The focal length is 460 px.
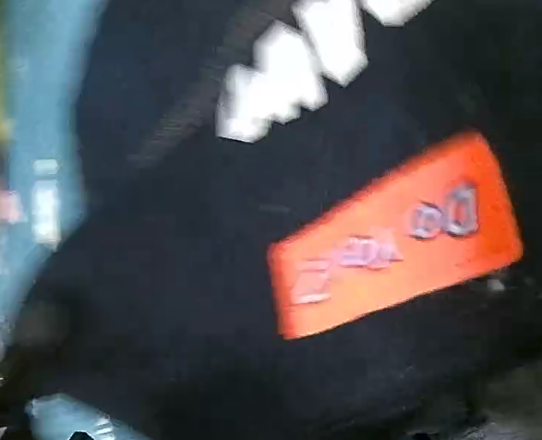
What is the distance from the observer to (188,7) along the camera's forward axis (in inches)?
9.54

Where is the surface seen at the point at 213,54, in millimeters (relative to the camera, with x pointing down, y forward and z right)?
(-87, 229, -28)

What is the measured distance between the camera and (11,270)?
2.661ft

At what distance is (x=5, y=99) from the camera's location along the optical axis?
2.310 ft

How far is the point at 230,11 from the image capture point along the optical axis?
21.4 cm

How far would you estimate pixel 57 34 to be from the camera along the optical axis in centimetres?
45.0

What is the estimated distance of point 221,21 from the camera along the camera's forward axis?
22.0 cm

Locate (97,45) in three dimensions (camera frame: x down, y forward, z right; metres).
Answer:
(-0.153, 0.351, -0.139)

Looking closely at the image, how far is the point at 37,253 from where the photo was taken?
2.012 ft

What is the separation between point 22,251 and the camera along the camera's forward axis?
0.703 metres

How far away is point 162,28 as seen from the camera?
0.267 meters

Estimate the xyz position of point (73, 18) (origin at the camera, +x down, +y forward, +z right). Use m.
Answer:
(-0.212, 0.404, -0.190)
